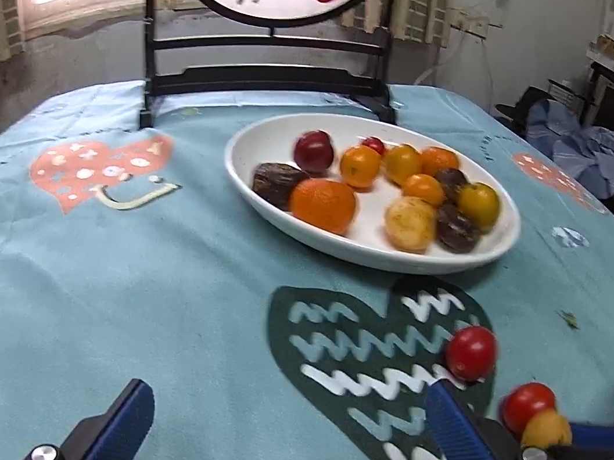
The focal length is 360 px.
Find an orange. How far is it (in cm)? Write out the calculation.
Location: (322, 202)
Endpoints: (292, 192), (355, 213)
Size in pixels = sqrt((355 - 292)^2 + (213 - 192)^2) = 66 px
Physical size: about 4.4 cm
Depth = focal length * physical size / size in pixels = 360 * 4.4 / 66 = 24.0 cm
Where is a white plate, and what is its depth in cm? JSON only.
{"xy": [270, 140], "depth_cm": 32.7}
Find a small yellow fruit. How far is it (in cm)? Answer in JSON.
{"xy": [548, 428], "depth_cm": 11.7}
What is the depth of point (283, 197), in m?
0.249
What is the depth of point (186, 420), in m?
0.150
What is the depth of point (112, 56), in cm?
83.5
